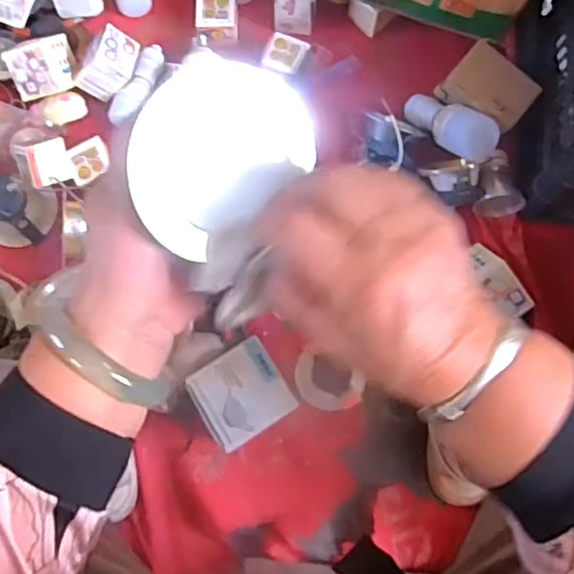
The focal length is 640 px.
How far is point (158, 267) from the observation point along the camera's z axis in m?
0.301

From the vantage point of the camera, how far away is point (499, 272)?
78.8 centimetres

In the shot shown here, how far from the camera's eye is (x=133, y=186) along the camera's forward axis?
10.52 inches

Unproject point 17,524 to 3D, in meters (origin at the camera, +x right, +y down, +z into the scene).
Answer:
(-0.118, 0.102, 0.293)

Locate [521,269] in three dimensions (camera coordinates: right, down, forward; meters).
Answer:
(0.305, -0.027, 0.816)

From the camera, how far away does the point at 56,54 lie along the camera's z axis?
0.818 metres

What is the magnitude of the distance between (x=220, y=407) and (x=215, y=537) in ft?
0.594

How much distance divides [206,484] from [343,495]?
17.1 cm

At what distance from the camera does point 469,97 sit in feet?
2.614

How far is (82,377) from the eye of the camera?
30.7cm

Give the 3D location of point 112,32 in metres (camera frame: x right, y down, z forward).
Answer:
(-0.231, -0.341, 0.826)

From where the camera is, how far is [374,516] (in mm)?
781

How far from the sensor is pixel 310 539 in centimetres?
77.9

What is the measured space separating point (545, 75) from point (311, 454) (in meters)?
0.587

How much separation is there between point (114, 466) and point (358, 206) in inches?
7.14

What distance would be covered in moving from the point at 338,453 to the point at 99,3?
0.686 metres

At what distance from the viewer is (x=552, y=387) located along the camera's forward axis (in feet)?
0.945
